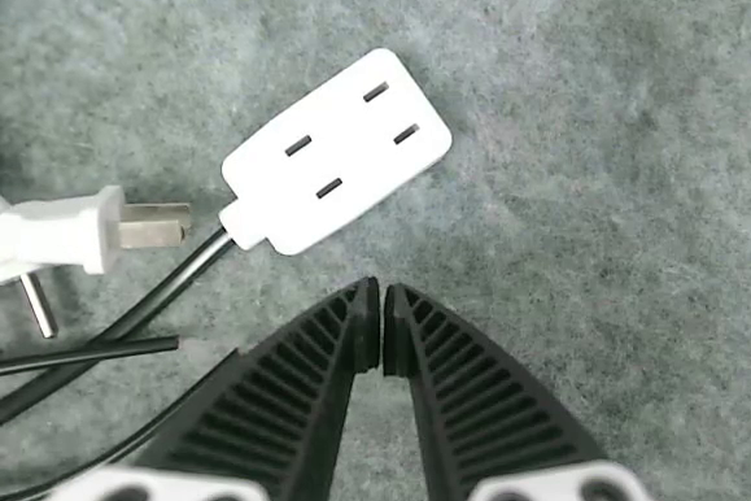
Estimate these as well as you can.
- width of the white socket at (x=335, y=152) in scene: 30 millimeters.
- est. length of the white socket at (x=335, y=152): 57 millimeters.
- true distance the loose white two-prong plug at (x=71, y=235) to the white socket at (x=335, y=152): 60 millimeters.
